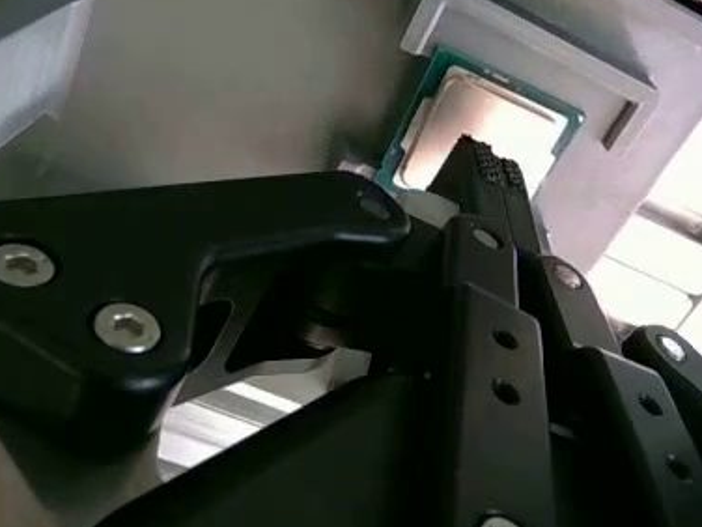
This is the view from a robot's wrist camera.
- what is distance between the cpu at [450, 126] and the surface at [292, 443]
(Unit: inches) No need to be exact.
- approx. 4 inches
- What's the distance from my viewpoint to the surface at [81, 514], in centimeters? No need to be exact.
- approx. 7 centimeters
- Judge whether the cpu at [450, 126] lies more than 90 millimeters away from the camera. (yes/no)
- yes
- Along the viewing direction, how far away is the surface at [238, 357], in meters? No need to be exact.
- approx. 0.11 meters
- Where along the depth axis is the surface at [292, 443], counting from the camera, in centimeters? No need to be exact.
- approx. 8 centimeters
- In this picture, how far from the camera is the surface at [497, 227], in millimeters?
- approx. 128 millimeters
